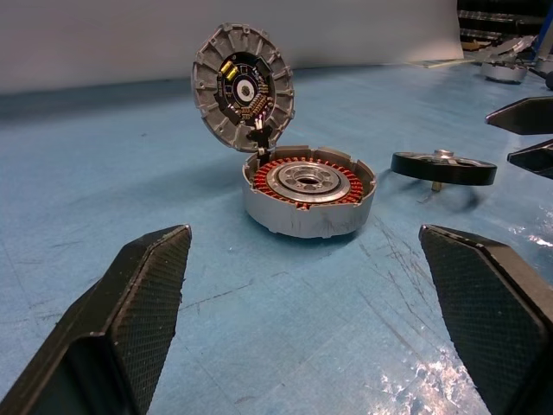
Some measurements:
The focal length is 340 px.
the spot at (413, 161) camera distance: 28.1 cm
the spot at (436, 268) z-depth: 9.7 cm
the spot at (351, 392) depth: 14.3 cm
